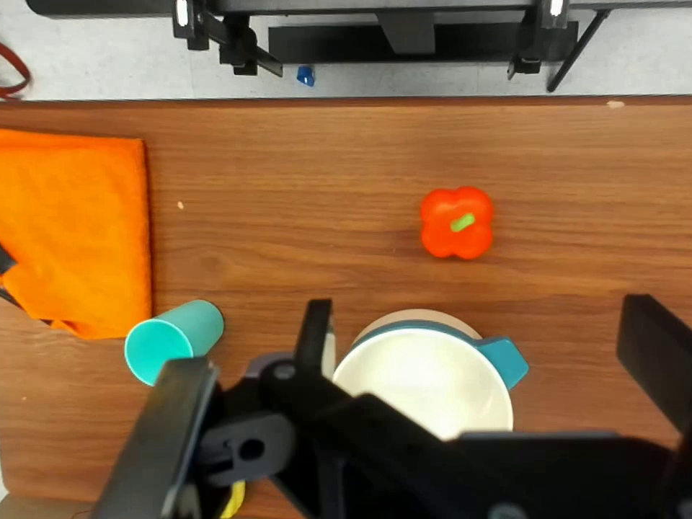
camera-to-point at (318,29) distance (metres):
1.12
distance camera to the point at (104,453) (metres):
0.48
the point at (592,347) distance from lens (metres):
0.38
the point at (595,246) depth (metres):
0.36
camera distance difference the point at (141,42) vs the point at (90,327) (metres):
0.78
the point at (449,29) distance to camera (metres):
1.05
